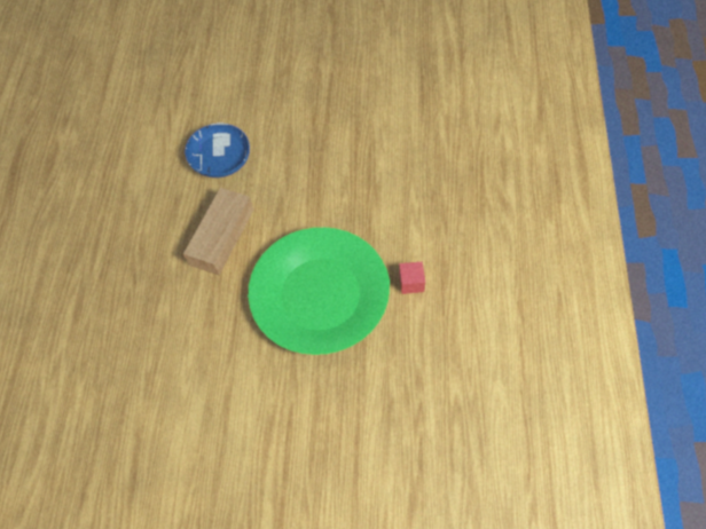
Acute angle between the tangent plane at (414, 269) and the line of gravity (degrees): 90
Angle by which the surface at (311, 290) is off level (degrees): 0
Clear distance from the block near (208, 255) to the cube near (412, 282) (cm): 20.8
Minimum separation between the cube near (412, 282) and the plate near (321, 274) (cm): 1.4
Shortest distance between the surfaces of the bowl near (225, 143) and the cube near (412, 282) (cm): 25.4
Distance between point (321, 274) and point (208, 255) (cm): 13.8
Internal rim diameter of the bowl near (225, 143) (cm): 8.2
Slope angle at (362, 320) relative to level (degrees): 26
